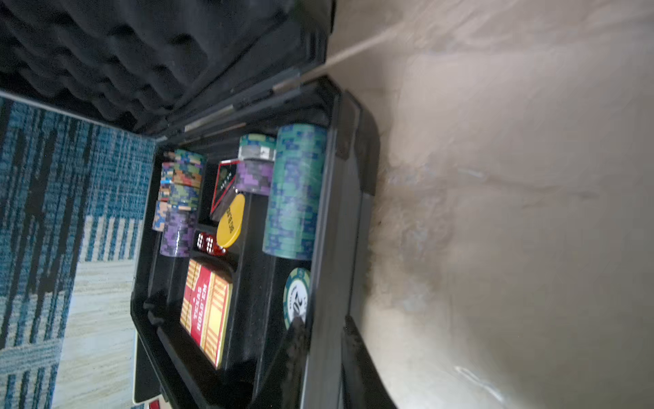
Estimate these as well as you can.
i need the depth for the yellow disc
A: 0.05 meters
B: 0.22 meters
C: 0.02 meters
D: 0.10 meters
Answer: B
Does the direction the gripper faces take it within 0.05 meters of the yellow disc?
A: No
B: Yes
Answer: A
